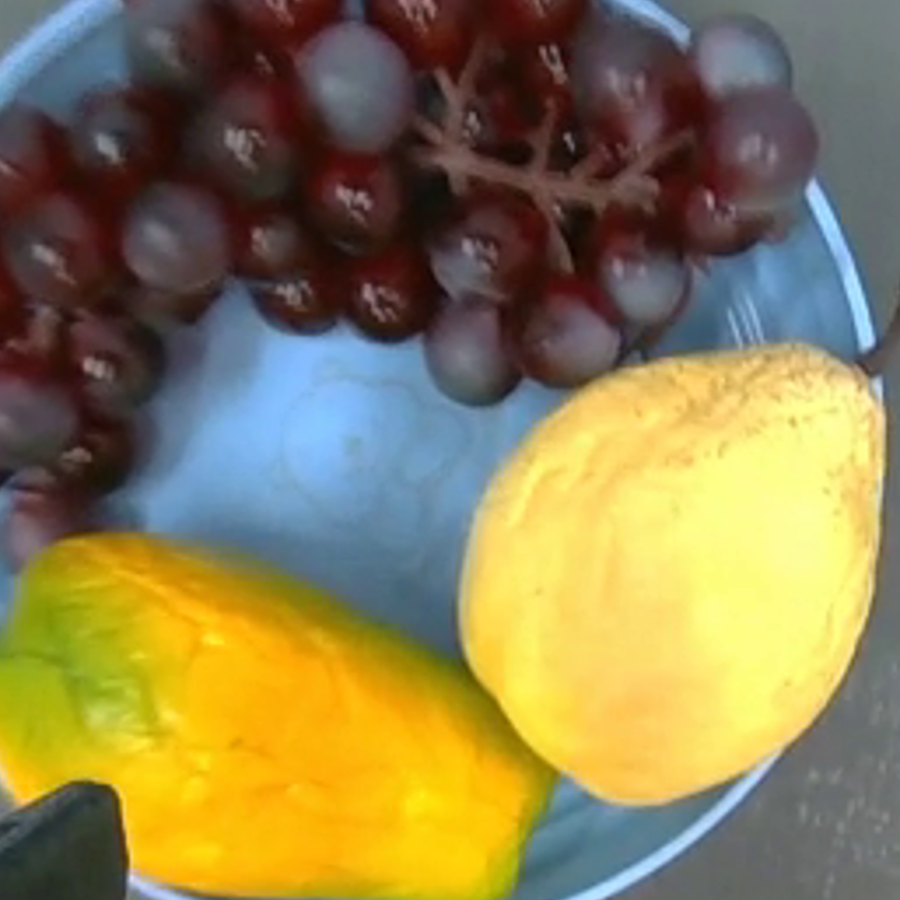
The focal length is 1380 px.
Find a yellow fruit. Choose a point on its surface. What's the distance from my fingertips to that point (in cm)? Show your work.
Where the fingertips would meet: at (525, 814), depth ≈ 14.9 cm
Yellow fruit: at (292, 747), depth ≈ 23.6 cm
Forward = object depth - fingertip depth = 23.6 - 14.9 = 8.7 cm
Right of the fingertips ≈ -4.2 cm
Down from the fingertips ≈ 0.0 cm
Distance = √(forward² + right² + down²) = √(8.7² + (-4.2)² + 0.0²) = 9.7 cm
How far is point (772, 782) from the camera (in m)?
0.304
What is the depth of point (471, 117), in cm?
24.9
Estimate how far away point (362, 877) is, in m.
0.250
